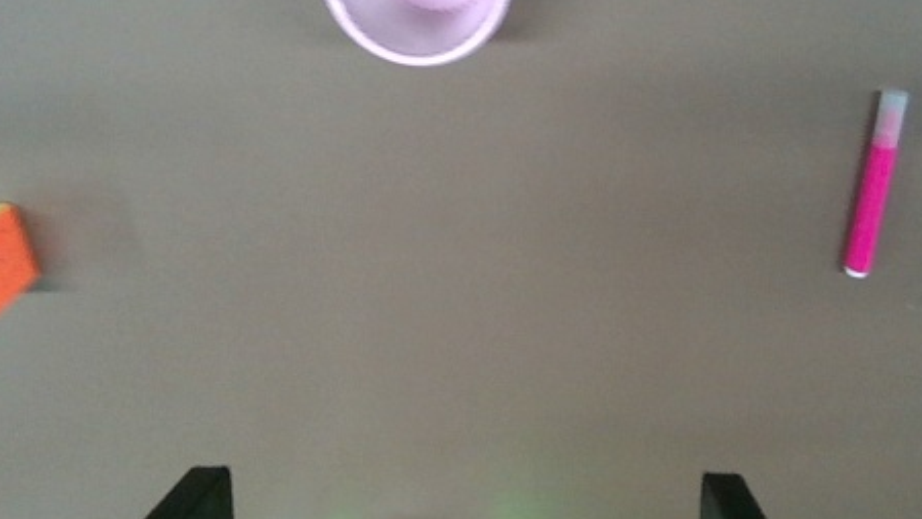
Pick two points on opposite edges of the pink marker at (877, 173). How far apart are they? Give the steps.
True size ≈ 12.9 cm
Edge pixels: (855, 275), (896, 91)
Size in the image = sqrt((896 - 855)^2 + (275 - 91)^2) = 189 px
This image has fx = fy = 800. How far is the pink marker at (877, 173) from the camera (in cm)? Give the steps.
Depth = focal length * true size / size in the image = 800 * 12.9 / 189 = 54.6 cm
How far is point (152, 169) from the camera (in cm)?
53.2
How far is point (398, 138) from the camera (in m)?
0.519
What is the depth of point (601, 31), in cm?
48.5
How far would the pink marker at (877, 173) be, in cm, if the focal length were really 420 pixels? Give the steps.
Depth = focal length * true size / size in the image = 420 * 12.9 / 189 = 28.7 cm
